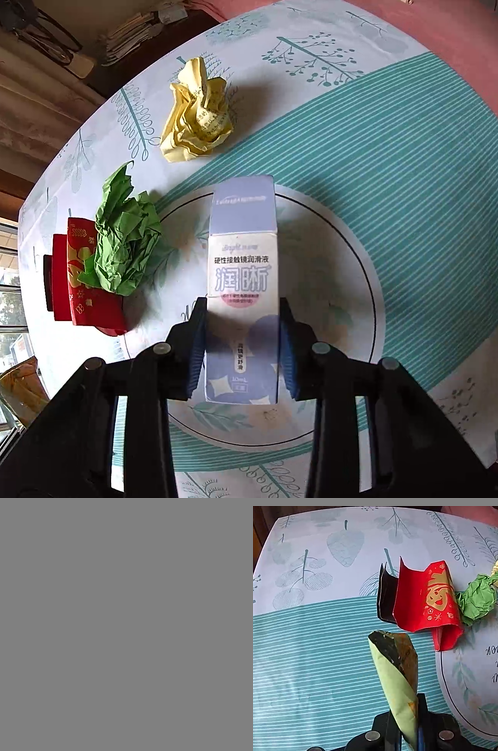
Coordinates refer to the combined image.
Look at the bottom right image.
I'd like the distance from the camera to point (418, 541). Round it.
About 28 centimeters.
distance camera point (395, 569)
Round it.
About 25 centimeters.
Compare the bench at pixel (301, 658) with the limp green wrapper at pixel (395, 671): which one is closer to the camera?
The limp green wrapper.
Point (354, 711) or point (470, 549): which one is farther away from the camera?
Point (470, 549).
